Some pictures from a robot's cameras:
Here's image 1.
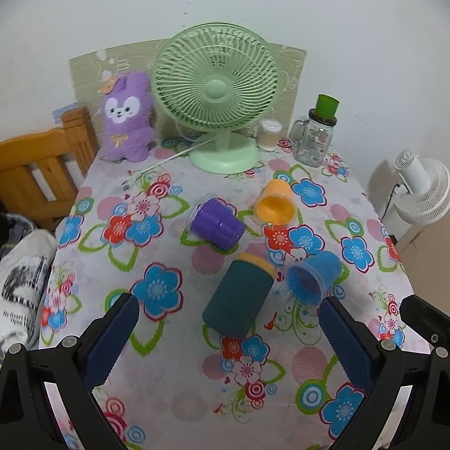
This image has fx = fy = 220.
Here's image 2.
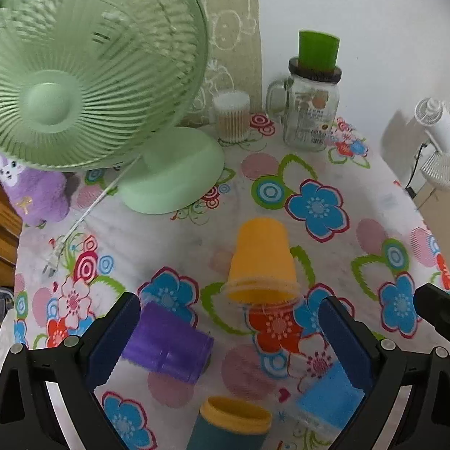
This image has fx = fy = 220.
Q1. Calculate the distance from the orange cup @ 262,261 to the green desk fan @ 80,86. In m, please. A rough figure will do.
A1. 0.19 metres

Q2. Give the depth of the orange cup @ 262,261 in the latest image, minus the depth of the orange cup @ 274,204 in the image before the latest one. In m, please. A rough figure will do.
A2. -0.21 metres

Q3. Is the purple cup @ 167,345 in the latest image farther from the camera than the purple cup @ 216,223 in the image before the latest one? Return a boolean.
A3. False

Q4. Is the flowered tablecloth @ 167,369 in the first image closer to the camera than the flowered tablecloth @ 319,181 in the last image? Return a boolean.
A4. True

